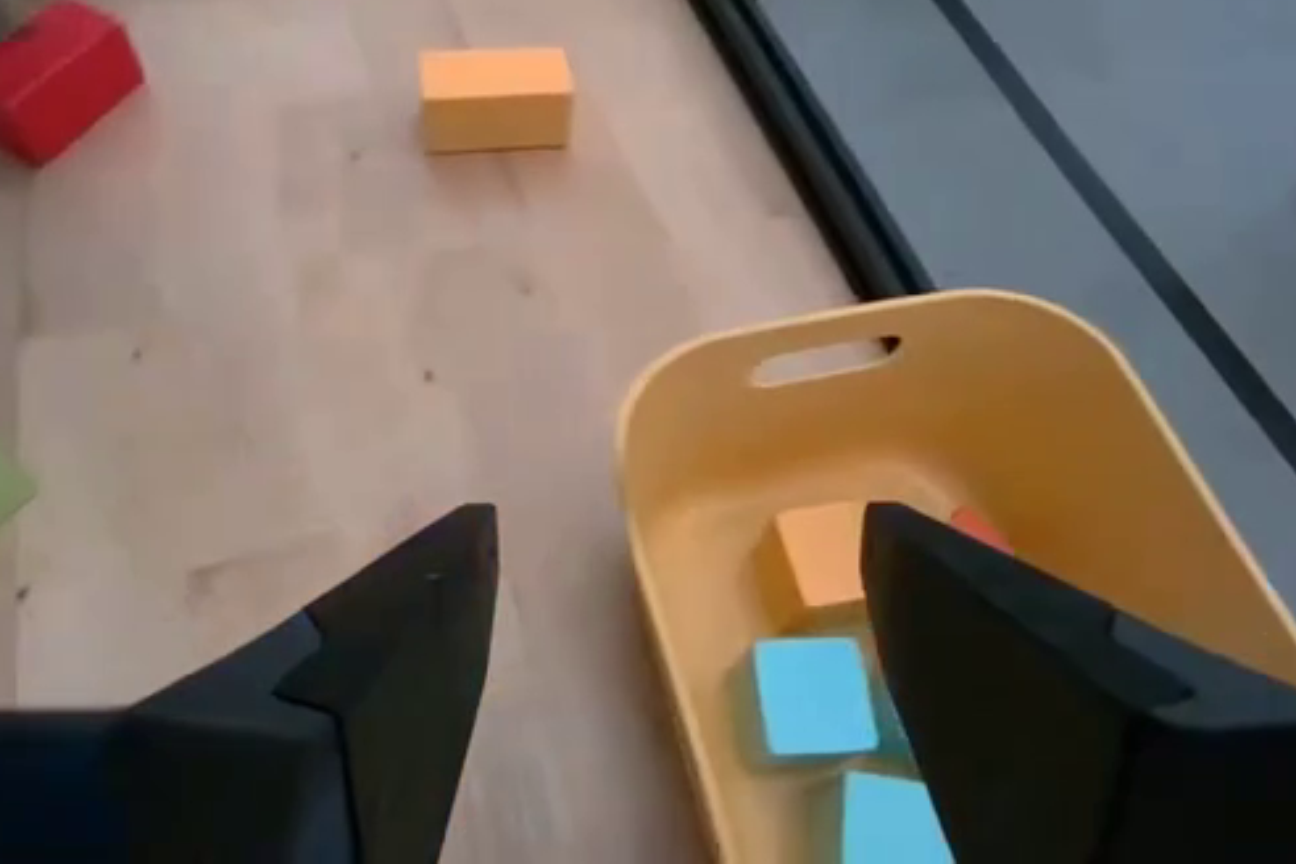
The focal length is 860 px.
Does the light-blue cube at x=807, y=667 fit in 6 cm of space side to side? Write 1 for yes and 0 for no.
1
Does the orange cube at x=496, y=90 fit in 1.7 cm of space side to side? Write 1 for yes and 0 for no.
0
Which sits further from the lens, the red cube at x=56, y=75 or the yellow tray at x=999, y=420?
The red cube
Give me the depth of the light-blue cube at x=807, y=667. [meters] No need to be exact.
0.23 m
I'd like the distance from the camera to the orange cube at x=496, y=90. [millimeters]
336 mm
